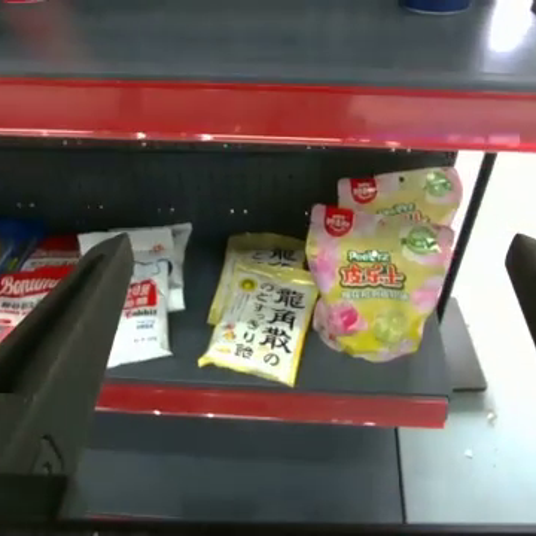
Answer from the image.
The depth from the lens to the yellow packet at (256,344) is 26.2in.
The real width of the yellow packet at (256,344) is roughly 4.8in.
